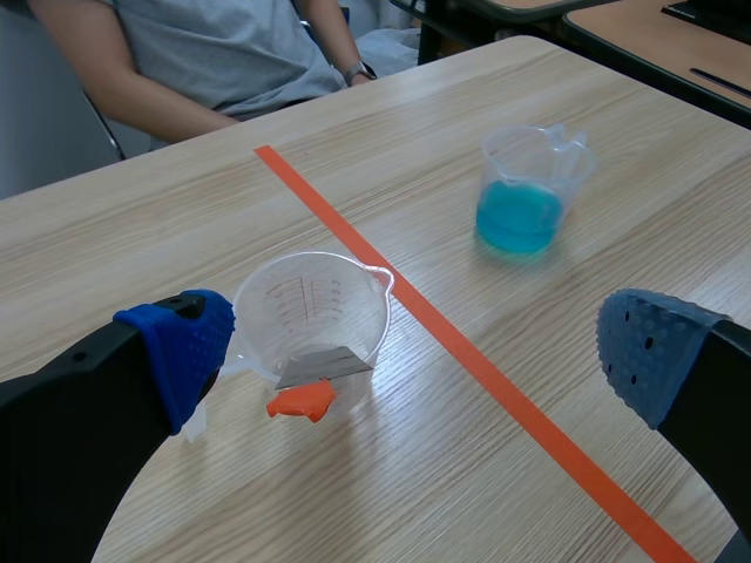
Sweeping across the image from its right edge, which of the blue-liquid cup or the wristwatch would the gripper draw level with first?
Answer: the blue-liquid cup
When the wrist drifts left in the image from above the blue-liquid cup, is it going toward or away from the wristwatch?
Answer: toward
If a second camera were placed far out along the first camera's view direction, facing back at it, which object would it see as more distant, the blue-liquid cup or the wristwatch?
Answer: the blue-liquid cup
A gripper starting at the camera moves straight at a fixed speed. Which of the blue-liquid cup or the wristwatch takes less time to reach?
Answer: the blue-liquid cup
